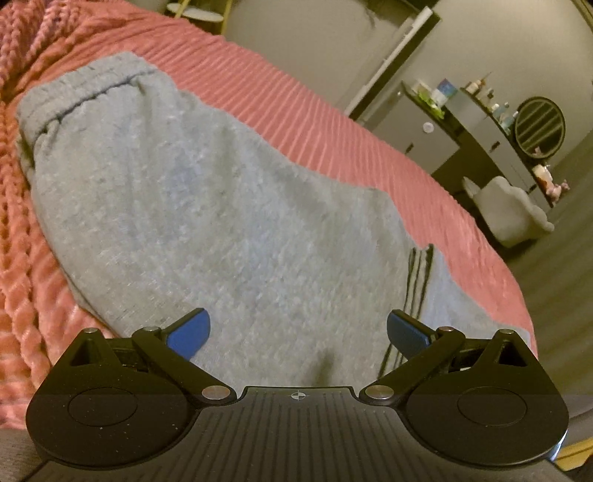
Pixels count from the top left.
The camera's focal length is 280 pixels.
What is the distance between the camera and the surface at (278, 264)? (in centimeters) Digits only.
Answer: 21.0
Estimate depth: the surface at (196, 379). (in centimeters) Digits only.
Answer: 6.5
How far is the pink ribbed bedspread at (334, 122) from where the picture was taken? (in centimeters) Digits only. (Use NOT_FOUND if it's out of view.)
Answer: 42.2
